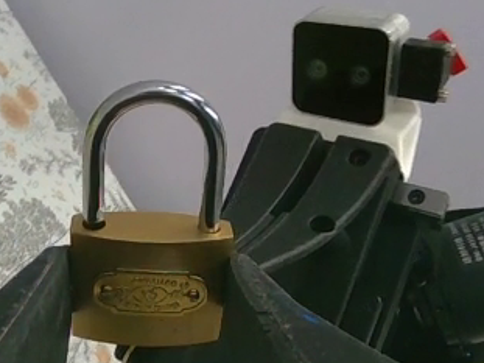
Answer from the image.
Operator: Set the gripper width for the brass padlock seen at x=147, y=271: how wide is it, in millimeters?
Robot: About 31 millimeters.
